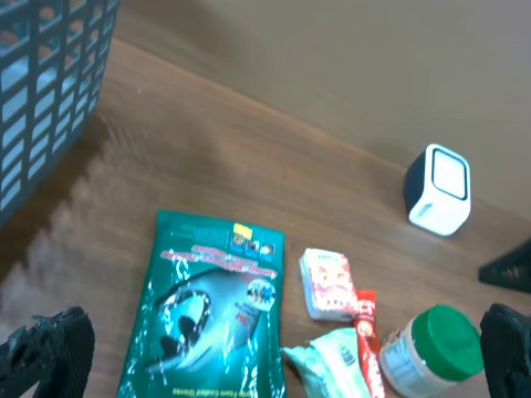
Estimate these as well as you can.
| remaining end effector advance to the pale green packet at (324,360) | 14.9 centimetres |
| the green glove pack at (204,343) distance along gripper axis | 14.4 centimetres |
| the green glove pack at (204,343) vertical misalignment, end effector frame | down 16.6 centimetres |
